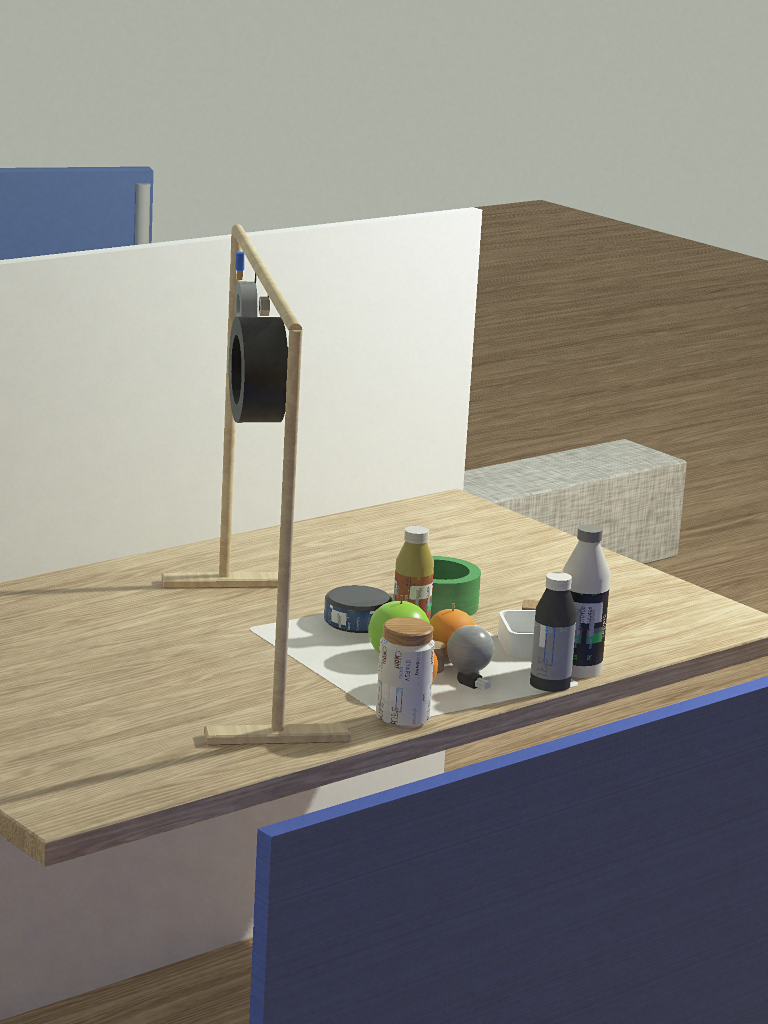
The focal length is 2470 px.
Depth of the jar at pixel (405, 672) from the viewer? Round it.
2.8 metres.
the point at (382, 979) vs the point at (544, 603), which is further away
The point at (544, 603).
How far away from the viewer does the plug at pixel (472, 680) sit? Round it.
2.9 metres.
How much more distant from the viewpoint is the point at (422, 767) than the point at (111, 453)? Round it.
0.5 metres.
